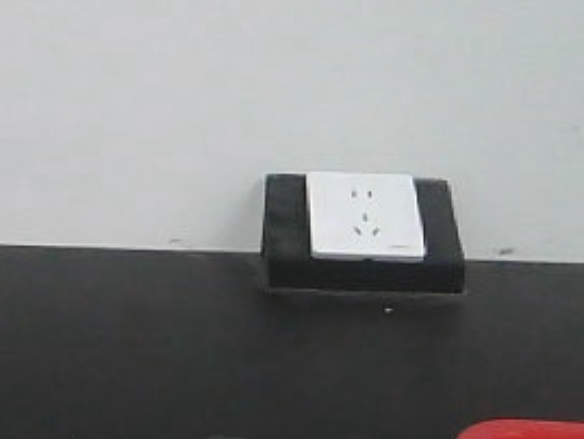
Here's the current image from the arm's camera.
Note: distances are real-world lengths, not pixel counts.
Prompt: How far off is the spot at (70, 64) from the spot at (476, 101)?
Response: 32.1 centimetres

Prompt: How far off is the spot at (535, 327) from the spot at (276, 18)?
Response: 30.1 centimetres

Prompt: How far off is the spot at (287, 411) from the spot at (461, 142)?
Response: 35.2 centimetres

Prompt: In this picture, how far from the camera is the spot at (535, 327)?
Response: 76.4 centimetres

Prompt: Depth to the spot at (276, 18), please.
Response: 83.8 centimetres

